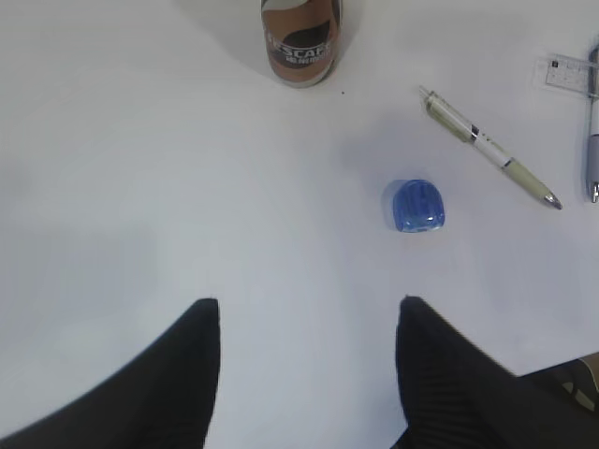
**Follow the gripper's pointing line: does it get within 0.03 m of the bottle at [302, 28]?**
No.

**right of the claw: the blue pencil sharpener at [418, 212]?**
Yes.

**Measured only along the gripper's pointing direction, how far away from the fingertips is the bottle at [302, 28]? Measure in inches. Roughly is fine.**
9 in.

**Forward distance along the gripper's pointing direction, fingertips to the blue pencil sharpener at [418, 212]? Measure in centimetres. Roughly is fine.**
23 cm.

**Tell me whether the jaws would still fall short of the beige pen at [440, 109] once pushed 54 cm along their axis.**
No.

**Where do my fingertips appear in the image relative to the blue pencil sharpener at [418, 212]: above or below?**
Below.

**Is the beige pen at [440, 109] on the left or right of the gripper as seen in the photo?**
Right.

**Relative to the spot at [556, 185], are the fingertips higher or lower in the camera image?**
Lower.

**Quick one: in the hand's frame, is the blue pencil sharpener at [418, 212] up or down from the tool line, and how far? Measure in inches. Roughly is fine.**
Down: 2 in.

